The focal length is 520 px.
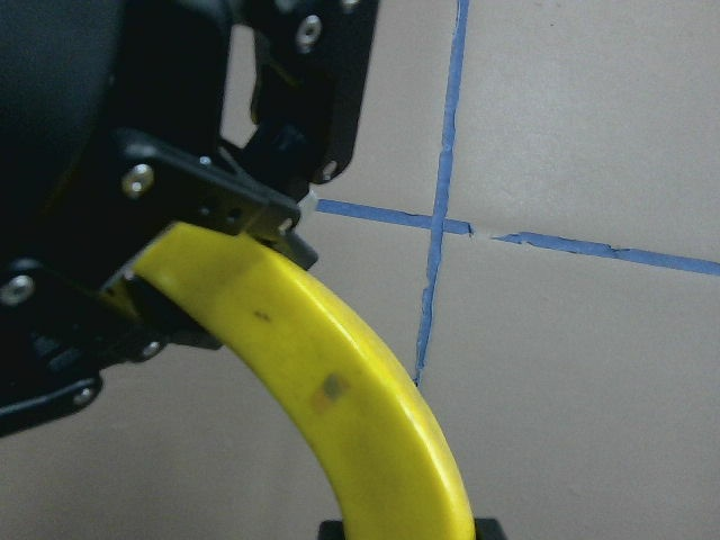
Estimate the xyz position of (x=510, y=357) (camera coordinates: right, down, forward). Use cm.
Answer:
(10.0, 6.0, 34.9)

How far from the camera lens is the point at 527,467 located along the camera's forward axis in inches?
13.05

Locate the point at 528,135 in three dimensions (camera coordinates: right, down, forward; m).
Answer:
(0.126, -0.100, 0.393)

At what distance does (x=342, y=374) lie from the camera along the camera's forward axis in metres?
0.128

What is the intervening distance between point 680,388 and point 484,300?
14.2cm

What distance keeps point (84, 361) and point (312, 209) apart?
0.218ft

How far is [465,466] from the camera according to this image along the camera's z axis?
1.083 ft

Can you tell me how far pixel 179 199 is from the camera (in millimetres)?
91

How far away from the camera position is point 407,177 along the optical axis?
0.380m

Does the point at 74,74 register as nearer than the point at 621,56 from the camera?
Yes

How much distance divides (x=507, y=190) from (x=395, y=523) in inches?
11.74

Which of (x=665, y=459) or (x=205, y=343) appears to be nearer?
(x=205, y=343)

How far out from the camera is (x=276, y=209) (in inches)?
4.84

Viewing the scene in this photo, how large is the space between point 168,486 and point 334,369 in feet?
0.814

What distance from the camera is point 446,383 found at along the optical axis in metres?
0.343

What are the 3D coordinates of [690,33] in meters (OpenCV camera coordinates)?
(0.269, -0.192, 0.422)

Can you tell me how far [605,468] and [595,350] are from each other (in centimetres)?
7.5

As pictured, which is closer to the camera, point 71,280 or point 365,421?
point 71,280

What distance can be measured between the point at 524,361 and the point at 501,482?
78mm

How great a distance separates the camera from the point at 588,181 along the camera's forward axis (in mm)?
385

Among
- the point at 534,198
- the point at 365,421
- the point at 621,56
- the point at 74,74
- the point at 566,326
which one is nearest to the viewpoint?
the point at 74,74

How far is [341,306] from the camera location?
138mm

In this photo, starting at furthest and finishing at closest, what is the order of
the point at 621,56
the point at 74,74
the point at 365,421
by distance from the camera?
the point at 621,56, the point at 365,421, the point at 74,74
